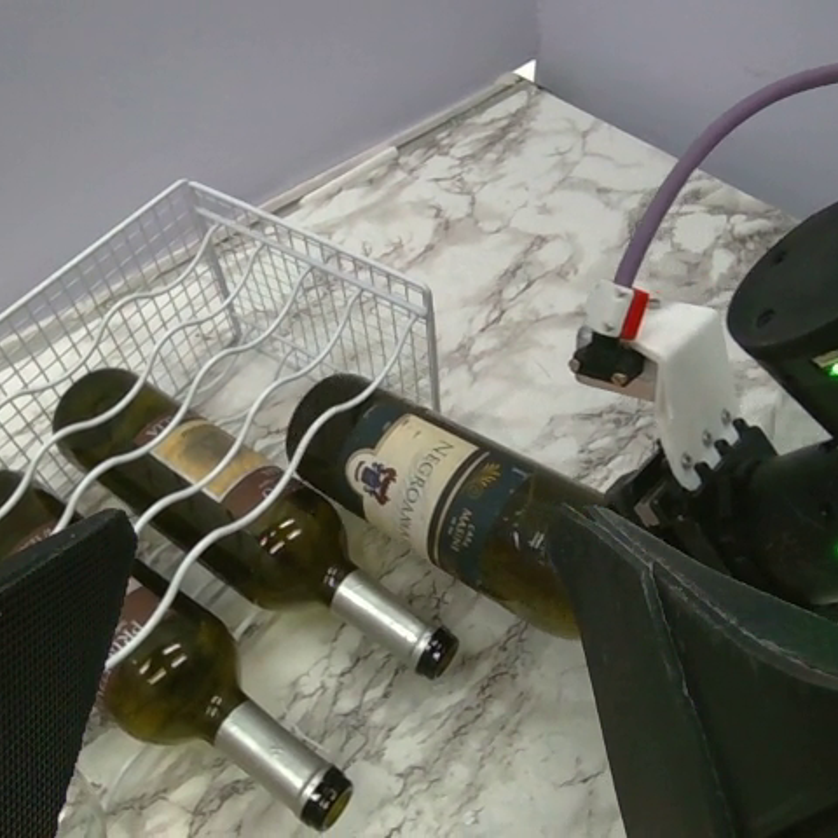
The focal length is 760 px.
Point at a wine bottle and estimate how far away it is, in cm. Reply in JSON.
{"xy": [451, 493], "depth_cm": 37.1}
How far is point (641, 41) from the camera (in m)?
0.725
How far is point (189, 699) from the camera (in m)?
0.375
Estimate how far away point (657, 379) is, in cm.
28.0
